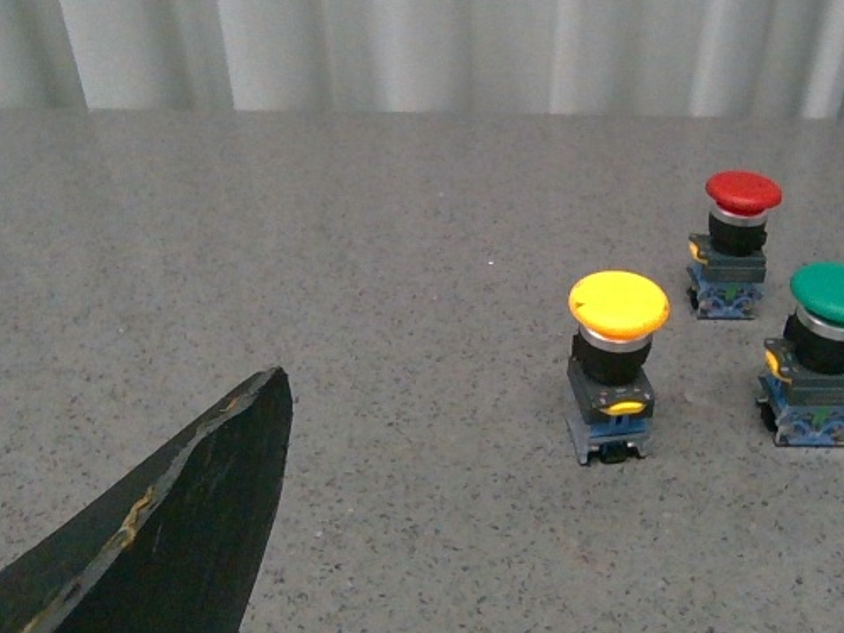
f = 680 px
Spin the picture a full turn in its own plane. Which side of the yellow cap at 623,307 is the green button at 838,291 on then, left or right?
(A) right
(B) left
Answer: (A)
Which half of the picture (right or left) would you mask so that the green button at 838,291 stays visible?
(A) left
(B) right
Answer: (A)
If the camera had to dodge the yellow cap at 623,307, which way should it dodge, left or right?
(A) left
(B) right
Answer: (A)
